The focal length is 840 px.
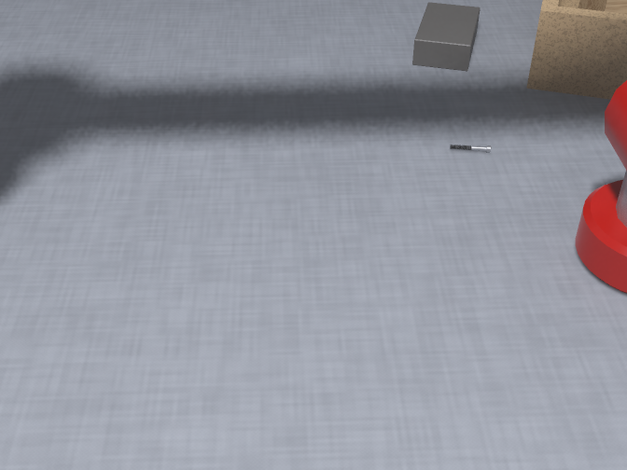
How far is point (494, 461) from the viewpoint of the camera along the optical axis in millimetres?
449

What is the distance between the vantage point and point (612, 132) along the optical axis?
54.8cm

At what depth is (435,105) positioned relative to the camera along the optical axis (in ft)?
2.453

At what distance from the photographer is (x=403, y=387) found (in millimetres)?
489

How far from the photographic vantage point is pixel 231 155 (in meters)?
0.683

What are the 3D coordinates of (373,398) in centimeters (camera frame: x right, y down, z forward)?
(3.5, 9.4, 48.2)

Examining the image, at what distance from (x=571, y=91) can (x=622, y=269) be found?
10.68 inches

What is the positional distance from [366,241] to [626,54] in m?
0.313

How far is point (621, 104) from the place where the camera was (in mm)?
537

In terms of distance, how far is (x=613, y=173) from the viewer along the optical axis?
664 mm

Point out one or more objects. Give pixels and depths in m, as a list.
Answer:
- box (446, 36): 0.797 m

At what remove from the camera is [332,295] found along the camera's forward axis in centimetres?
55.1

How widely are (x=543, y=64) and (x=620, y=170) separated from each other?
0.455 ft

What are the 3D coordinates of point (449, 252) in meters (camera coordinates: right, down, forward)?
(0.095, 0.012, 0.587)
